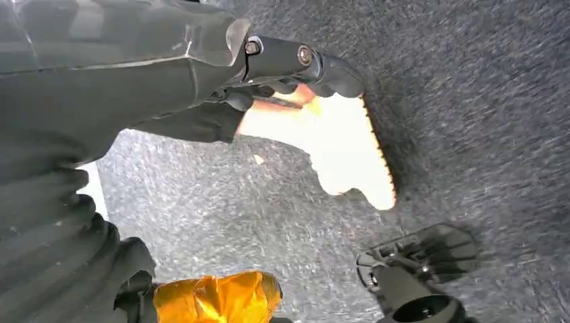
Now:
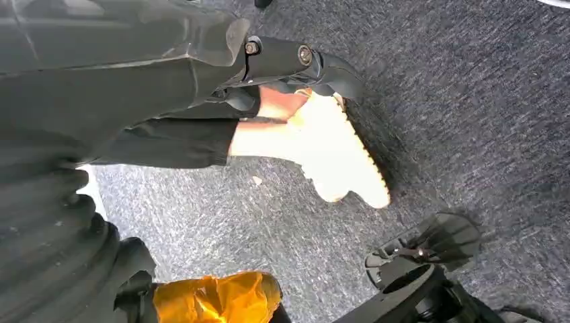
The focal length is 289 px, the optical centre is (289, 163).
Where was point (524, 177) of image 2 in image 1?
[536, 203]
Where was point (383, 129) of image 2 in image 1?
[399, 129]
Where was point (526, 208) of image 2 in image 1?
[531, 235]
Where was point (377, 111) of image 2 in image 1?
[395, 109]
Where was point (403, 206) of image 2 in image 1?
[405, 211]
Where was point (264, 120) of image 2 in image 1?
[278, 102]
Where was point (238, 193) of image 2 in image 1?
[236, 169]
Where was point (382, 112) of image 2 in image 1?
[400, 112]
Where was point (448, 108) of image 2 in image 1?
[472, 120]
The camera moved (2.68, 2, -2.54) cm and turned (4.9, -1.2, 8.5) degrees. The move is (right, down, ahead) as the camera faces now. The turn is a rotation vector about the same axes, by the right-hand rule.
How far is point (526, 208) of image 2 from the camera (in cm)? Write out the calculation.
Same point in image 1: (531, 235)
Lens distortion: small
With the camera's turn undone = (531, 235) rotated by (-4.9, 1.2, -8.5) degrees = (557, 224)
Parallax in x = 557 - 526 = 31 px
Pixels from centre = 557 - 289 = 268 px
Depth = (focal length * move right - pixels from centre * move ahead) / parallax = (289 * 2.68 - 268 * (-2.54)) / 31 = (774.52 - (-680.72)) / 31 = 1455.24 / 31 = 46.9 cm
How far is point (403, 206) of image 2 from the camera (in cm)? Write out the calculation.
Same point in image 1: (405, 211)
Lens distortion: small
With the camera's turn undone = (405, 211) rotated by (-4.9, 1.2, -8.5) degrees = (422, 219)
Parallax in x = 422 - 403 = 19 px
Pixels from centre = 422 - 289 = 133 px
Depth = (focal length * move right - pixels from centre * move ahead) / parallax = (289 * 2.68 - 133 * (-2.54)) / 19 = (774.52 - (-337.82)) / 19 = 1112.34 / 19 = 58.5 cm
